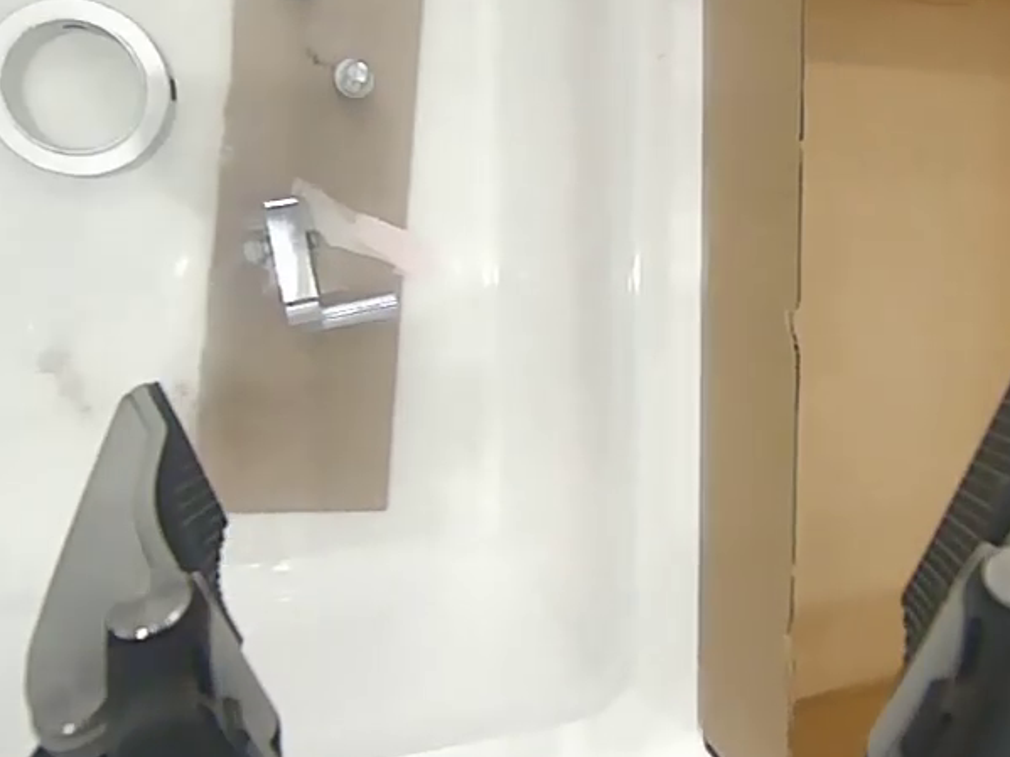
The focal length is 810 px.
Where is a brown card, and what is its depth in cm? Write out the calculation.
Position in the image: (297, 410)
Opposite edges: (221, 168), (408, 182)
Size in the image = √((408 - 221)² + (182 - 168)²) = 188 px
Physical size ≈ 6.0 cm
Depth = focal length × physical size / size in the image = 810 × 6.0 / 188 = 25.9 cm
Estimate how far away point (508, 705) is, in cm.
31.1
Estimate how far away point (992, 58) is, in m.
0.345
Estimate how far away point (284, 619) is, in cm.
27.3
